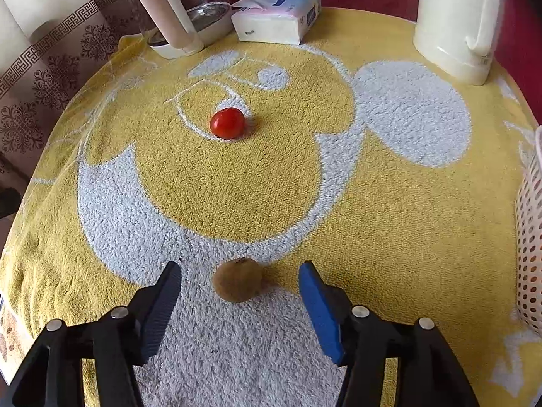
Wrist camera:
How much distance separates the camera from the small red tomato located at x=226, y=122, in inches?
7.3 inches
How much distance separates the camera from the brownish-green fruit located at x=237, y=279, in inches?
5.0 inches
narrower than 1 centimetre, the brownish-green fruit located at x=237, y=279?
no
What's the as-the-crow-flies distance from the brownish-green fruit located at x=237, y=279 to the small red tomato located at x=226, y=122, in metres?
0.123 metres
